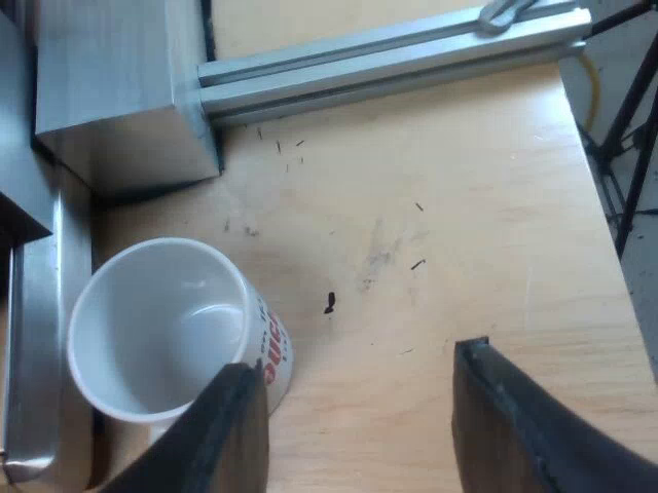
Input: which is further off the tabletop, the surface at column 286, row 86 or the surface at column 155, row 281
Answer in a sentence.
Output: It's the surface at column 155, row 281.
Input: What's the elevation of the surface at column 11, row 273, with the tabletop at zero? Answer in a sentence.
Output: It's 58 mm up.
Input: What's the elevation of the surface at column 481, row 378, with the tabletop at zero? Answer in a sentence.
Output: Its height is 239 mm.
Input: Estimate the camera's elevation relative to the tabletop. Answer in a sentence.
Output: It's 347 mm up.
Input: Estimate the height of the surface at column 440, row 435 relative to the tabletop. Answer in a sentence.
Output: It's 0 mm up.
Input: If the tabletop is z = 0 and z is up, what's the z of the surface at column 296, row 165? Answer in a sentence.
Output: Its height is 0 mm.
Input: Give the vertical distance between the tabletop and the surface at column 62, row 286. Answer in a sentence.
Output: It's 49 mm up.
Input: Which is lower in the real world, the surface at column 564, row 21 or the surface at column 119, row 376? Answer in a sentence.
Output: The surface at column 564, row 21 is lower.
